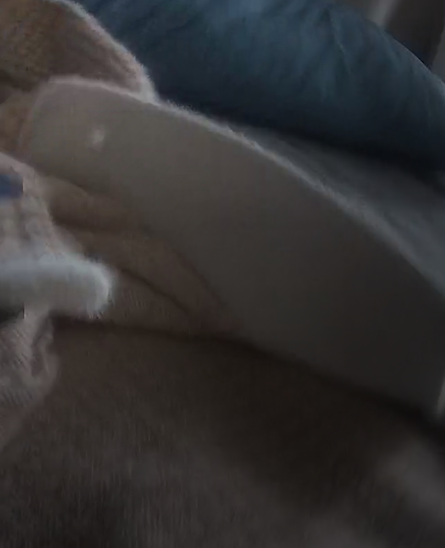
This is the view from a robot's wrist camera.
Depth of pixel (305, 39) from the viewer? 638 millimetres
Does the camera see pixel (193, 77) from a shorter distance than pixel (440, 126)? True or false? true
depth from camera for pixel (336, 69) 676 millimetres
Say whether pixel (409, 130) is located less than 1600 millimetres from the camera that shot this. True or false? true
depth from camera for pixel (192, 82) 621 millimetres
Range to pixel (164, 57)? 592 millimetres
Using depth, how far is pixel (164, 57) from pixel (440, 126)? 490 millimetres
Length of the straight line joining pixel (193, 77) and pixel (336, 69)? 211 millimetres
